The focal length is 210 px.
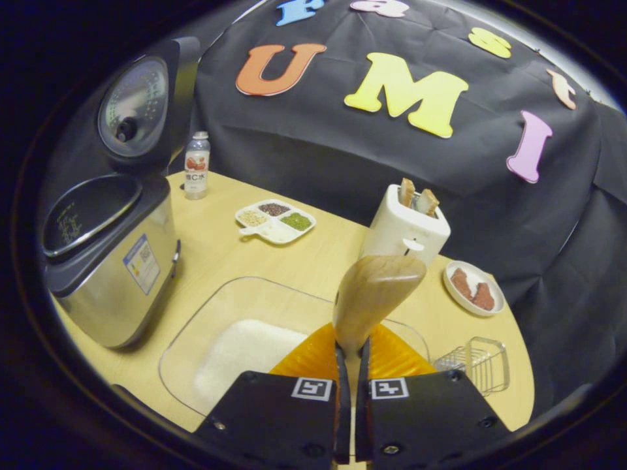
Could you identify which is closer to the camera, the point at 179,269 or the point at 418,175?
the point at 179,269

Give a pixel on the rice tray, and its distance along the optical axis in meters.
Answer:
(218, 307), 0.271 meters

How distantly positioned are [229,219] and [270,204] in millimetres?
130

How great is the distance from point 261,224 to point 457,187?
2.128ft

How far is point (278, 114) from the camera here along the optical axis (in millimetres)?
631

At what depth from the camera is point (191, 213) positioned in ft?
1.501

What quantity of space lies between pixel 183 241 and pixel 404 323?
455mm

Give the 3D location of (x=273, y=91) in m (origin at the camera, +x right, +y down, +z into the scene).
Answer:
(-0.175, -0.579, 0.584)

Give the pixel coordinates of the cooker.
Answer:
(106, 261)

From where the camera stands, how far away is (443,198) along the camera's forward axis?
0.633 metres

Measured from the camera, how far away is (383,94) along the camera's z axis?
21.05 inches

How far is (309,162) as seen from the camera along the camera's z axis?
0.699m

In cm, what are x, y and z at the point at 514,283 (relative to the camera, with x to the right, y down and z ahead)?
(94.2, 26.7, 63.8)

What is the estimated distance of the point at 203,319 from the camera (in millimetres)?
243

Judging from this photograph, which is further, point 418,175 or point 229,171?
point 229,171

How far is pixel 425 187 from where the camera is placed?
635 millimetres

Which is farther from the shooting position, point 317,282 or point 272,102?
point 272,102

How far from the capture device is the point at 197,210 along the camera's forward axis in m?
0.475

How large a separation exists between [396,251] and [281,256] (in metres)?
0.215
